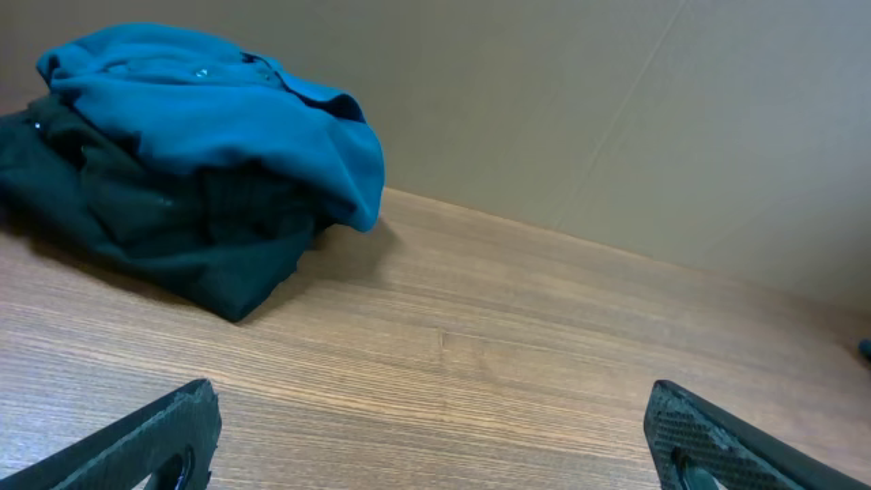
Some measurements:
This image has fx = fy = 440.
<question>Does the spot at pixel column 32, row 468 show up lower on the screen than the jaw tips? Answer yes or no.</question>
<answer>Yes.</answer>
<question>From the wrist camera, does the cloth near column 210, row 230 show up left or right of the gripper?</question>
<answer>For the cloth near column 210, row 230, it's left.</answer>
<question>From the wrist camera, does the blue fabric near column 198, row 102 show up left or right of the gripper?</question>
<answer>For the blue fabric near column 198, row 102, it's left.</answer>
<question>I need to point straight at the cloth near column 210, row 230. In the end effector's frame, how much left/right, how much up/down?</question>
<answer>Shift 0.166 meters left and 0.060 meters down.</answer>
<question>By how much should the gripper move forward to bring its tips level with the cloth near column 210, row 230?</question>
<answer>0.223 meters along the approach axis.</answer>
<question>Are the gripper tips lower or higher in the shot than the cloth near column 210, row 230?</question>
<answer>In the shot, the gripper tips appear lower than the cloth near column 210, row 230.</answer>
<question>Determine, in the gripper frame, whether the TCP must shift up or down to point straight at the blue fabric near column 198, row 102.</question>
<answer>Move up.</answer>
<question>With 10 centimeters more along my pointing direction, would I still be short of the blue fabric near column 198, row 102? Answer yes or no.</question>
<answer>yes</answer>
